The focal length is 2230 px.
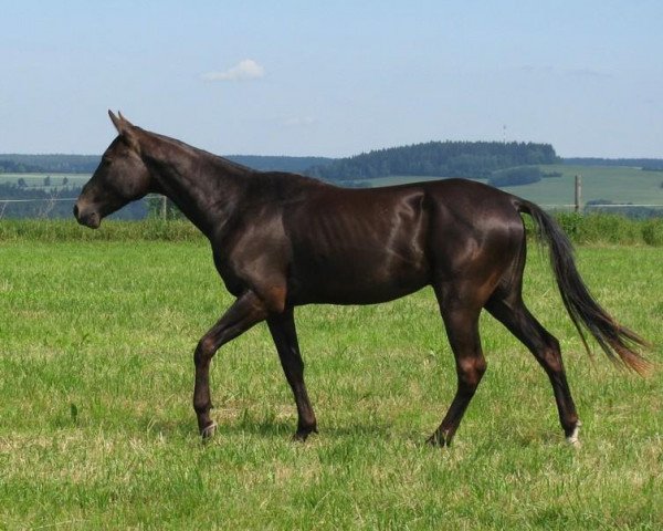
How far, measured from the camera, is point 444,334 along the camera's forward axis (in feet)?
74.8

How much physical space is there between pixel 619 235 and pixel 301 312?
92.3 feet

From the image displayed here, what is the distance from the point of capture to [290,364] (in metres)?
14.7

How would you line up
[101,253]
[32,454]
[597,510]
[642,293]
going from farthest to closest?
[101,253] → [642,293] → [32,454] → [597,510]

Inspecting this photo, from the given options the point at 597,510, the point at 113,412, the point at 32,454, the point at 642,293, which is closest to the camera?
the point at 597,510

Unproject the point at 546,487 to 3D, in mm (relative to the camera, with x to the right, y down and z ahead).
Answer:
(1107, 1141, 11459)

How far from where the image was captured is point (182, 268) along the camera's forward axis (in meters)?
37.3

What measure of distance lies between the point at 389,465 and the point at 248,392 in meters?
4.78

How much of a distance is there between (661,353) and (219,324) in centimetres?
791

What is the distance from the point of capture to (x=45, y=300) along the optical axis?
2769 cm

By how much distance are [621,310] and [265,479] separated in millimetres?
16135

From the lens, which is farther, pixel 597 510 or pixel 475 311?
pixel 475 311

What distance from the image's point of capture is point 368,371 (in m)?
18.8

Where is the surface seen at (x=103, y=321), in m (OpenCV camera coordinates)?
(-2.47, 0.60, 24.11)

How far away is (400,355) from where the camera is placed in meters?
20.4

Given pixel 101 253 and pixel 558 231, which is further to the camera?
pixel 101 253

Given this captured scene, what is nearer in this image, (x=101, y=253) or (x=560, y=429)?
(x=560, y=429)

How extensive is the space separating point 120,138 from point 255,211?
3.60 ft

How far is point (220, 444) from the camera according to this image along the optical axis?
13714 mm

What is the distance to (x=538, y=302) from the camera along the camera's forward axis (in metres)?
28.8

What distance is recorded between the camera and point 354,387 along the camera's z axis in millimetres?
17353

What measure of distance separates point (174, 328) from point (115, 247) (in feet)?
78.2

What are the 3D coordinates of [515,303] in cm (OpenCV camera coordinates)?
(117, 24, 1417)
